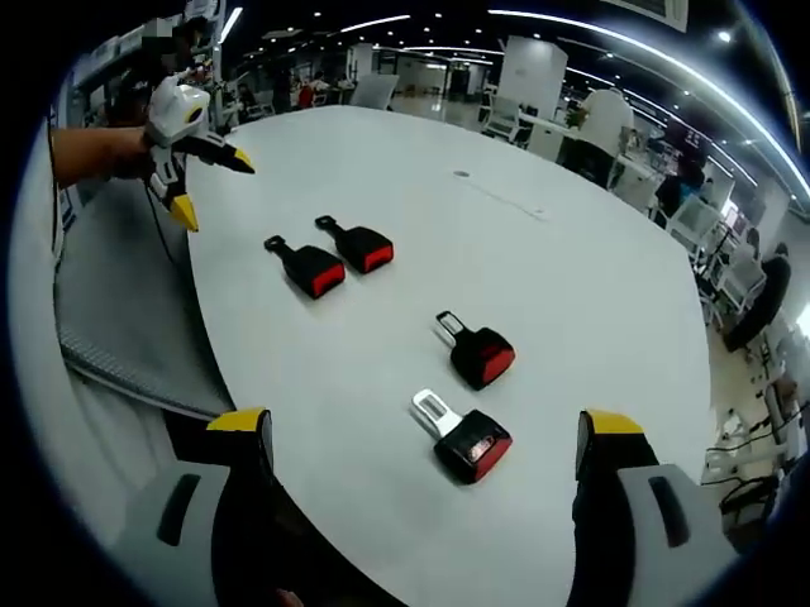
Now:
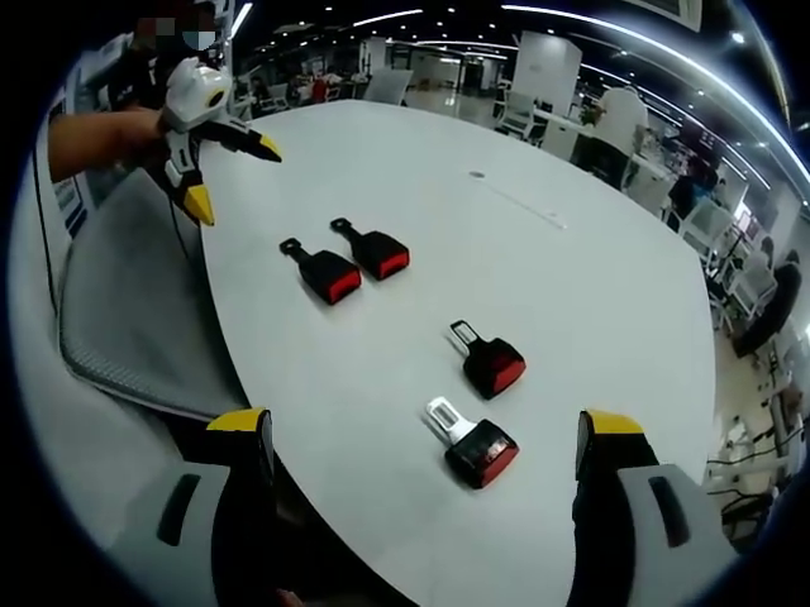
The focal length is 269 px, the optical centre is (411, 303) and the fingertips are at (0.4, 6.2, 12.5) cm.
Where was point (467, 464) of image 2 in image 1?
[458, 457]
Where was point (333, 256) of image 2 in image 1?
[317, 250]
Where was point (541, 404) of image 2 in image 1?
[532, 394]
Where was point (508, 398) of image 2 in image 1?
[498, 389]
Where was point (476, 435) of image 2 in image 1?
[466, 427]
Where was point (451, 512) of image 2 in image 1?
[442, 510]
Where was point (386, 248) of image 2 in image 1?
[370, 242]
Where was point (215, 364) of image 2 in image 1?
[200, 362]
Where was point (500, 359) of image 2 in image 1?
[488, 349]
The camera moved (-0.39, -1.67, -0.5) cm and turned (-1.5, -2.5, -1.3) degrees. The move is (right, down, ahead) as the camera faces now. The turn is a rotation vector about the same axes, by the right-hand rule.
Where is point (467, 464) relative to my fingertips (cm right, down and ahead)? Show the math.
Match in image 1: (458, 457)
Lens distortion: too large to triangulate
Depth ≈ 18.9 cm
Right of the camera ≈ 4.5 cm
Down from the camera ≈ 13.2 cm
From the fingertips = (right, down, depth) − fingertips = (4.5, 13.2, 18.9) − (0.4, 6.2, 12.5) = (4.1, 7.0, 6.4) cm
If I closed now, would that point be between the fingertips? no
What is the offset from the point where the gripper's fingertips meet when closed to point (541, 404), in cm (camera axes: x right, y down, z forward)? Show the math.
Match in image 1: (532, 394)
Lens distortion: too large to triangulate
Depth ≈ 25.3 cm
Right of the camera ≈ 14.0 cm
Down from the camera ≈ 10.9 cm
From the fingertips = (right, down, depth) − fingertips = (14.0, 10.9, 25.3) − (0.4, 6.2, 12.5) = (13.6, 4.7, 12.8) cm
If I closed now, would that point be between the fingertips? no
